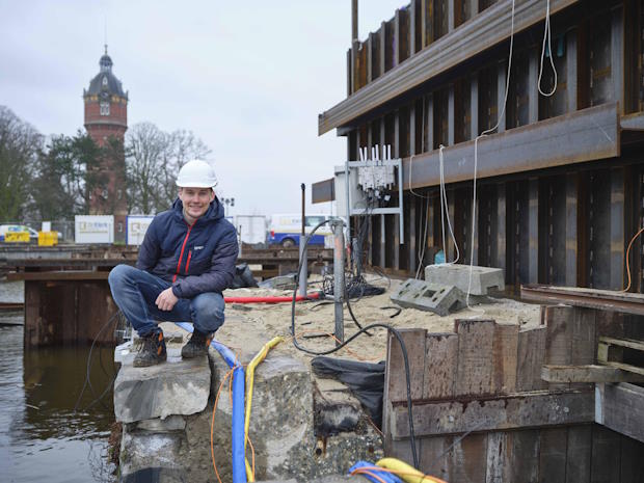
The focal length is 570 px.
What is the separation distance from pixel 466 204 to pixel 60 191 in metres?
54.9

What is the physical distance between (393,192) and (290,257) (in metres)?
7.53

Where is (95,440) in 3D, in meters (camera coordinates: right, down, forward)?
(-3.34, 2.93, 8.43)

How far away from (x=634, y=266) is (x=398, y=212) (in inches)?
178

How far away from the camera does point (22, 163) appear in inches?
1924

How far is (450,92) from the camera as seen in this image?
9.19m

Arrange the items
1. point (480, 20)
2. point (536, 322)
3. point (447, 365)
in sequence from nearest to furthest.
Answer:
point (447, 365)
point (536, 322)
point (480, 20)

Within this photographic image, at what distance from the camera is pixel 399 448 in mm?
4145

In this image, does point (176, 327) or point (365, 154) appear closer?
point (176, 327)

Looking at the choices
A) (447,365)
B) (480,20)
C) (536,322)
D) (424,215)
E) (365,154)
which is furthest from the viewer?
(365,154)

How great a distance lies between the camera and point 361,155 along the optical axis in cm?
1188

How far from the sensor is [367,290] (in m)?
9.21

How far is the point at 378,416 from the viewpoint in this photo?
4.25 m

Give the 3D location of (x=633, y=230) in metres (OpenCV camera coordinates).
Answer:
(3.20, -0.12, 5.89)

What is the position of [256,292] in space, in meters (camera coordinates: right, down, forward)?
(-1.20, 0.92, 10.40)

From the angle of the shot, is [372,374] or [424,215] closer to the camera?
[372,374]

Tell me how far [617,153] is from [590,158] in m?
0.36

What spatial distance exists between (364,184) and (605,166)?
14.2 feet

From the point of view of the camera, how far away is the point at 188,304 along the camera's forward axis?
4336mm

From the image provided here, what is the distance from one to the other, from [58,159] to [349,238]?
53295 millimetres

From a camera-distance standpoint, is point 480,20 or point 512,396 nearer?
point 512,396

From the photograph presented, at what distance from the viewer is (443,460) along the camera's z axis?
14.0ft

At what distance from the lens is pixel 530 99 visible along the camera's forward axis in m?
7.17
